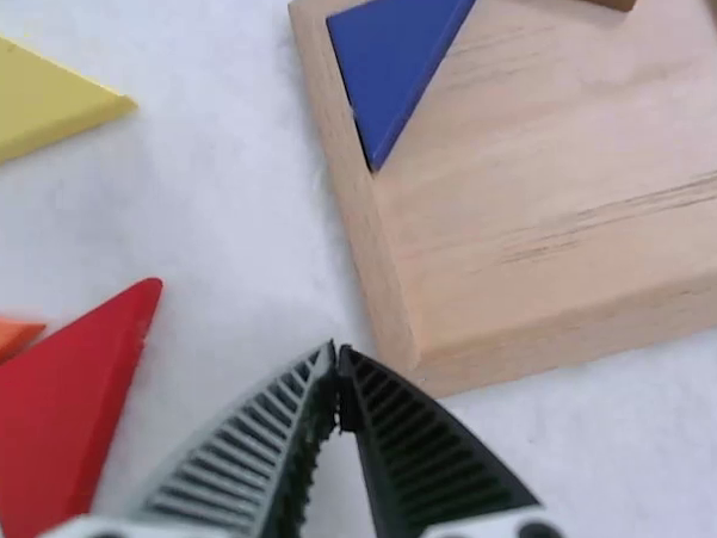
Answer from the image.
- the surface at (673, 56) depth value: 5 in
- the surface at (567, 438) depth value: 5 in
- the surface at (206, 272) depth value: 6 in
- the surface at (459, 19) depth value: 6 in
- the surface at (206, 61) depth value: 7 in
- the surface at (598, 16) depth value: 6 in
